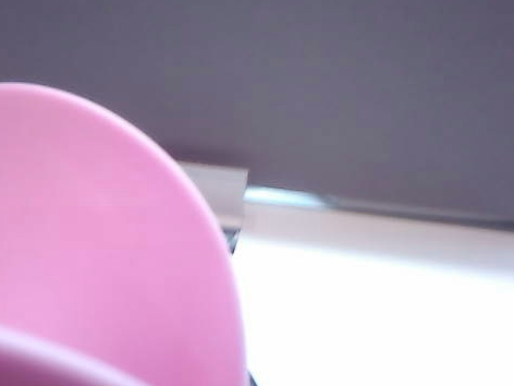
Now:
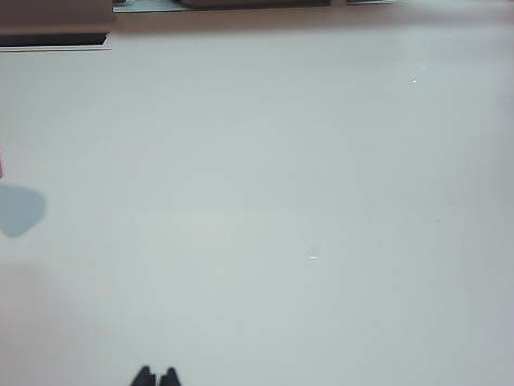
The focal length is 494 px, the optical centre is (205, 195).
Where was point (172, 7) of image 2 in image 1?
[310, 200]
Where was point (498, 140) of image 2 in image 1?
out of view
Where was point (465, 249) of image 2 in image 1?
out of view
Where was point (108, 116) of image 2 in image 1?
out of view
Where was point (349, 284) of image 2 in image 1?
out of view
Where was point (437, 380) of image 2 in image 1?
out of view
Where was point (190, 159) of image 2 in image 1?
out of view
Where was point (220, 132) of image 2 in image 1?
out of view
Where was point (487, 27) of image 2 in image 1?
out of view
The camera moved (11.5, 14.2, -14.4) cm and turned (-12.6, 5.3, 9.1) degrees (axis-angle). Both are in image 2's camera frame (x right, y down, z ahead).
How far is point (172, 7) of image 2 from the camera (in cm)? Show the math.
Match in image 1: (310, 200)
Lens distortion: small
With the camera's turn undone = (310, 200) rotated by (12.6, -5.3, -9.1) degrees = (256, 78)
Parallax in x = 256 - 172 = 84 px
Pixels from centre = 256 - 205 = 51 px
Depth = (focal length * move right - pixels from centre * move ahead) / parallax = (494 * 11.5 - 51 * (-14.4)) / 84 = (5681 - (-734.4)) / 84 = 6415.4 / 84 = 76.4 cm
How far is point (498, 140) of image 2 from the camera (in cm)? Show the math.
Match in image 1: out of view, so can't triangulate
Estimated depth ~ 40.9 cm
